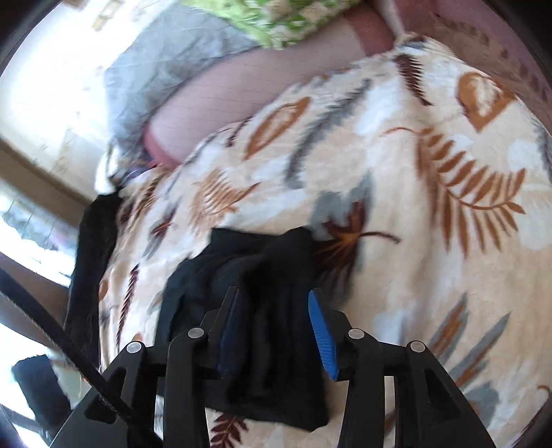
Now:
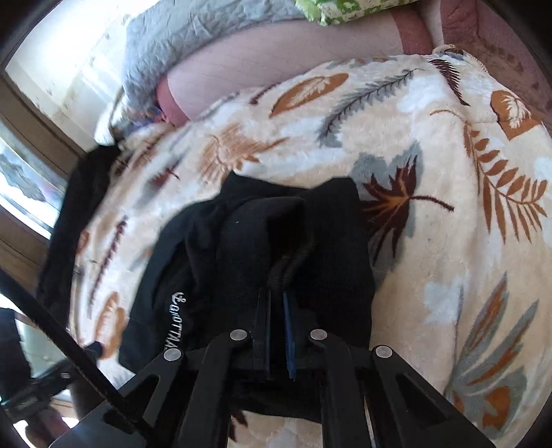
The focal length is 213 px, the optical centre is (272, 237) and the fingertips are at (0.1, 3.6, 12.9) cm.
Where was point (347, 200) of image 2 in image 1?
[302, 250]
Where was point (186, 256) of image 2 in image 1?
[188, 308]
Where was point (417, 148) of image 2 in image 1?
[368, 179]
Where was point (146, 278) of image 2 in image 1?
[162, 323]
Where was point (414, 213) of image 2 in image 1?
[363, 250]
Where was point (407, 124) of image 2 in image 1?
[363, 150]
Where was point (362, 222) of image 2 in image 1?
[318, 265]
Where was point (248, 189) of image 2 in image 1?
[226, 243]
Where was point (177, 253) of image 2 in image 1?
[181, 304]
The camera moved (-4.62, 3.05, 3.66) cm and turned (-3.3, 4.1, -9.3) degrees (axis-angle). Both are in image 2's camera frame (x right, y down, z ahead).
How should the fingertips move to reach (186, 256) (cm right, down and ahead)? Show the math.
In image 1: (188, 308)
Lens distortion: too large to triangulate
Depth by eye ≈ 14.5 cm
Right of the camera ≈ -6.3 cm
Down from the camera ≈ 1.4 cm
From the fingertips = (right, down, depth) − fingertips = (-6.3, 1.4, 14.5) − (0.1, 3.6, 12.9) = (-6.4, -2.2, 1.6) cm
Is that point where the fingertips would close? no
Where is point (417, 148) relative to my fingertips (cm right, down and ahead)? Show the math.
In image 1: (368, 179)
Lens distortion: too large to triangulate
Depth by eye ≈ 15.2 cm
Right of the camera ≈ 13.6 cm
Down from the camera ≈ -8.3 cm
From the fingertips = (right, down, depth) − fingertips = (13.6, -8.3, 15.2) − (0.1, 3.6, 12.9) = (13.5, -11.9, 2.3) cm
Is that point where the fingertips would close? no
